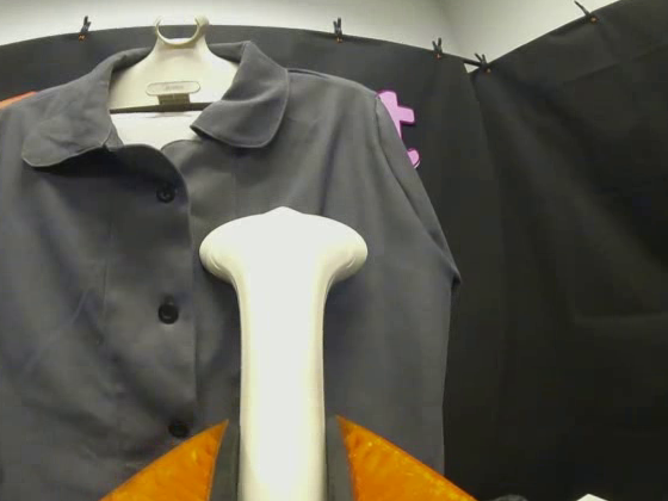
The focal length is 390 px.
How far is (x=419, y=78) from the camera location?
1.237 meters

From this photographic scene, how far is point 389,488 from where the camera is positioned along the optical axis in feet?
0.290

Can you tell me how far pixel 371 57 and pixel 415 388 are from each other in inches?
49.39

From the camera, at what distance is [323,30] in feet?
4.142

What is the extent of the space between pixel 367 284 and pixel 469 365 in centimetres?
99.4

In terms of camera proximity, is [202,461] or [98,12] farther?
[98,12]

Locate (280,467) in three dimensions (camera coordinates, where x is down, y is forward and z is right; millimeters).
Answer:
(80, 107, -15)

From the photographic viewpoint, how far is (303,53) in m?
1.086

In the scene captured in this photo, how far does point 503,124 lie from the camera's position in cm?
125.6

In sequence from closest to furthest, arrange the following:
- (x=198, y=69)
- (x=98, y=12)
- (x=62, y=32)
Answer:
(x=198, y=69) < (x=62, y=32) < (x=98, y=12)

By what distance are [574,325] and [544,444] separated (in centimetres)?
43.8

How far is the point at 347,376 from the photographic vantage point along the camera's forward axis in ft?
0.911

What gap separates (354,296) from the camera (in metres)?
0.298

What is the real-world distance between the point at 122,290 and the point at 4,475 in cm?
21.0

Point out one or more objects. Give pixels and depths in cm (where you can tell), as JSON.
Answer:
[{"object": "shirt", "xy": [67, 317], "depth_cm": 23.1}, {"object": "black cloth wall", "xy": [639, 270]}]

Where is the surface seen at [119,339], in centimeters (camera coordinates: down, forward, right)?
(7.1, 23.6, -14.7)

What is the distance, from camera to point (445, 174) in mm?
1204

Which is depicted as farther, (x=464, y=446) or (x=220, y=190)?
(x=464, y=446)
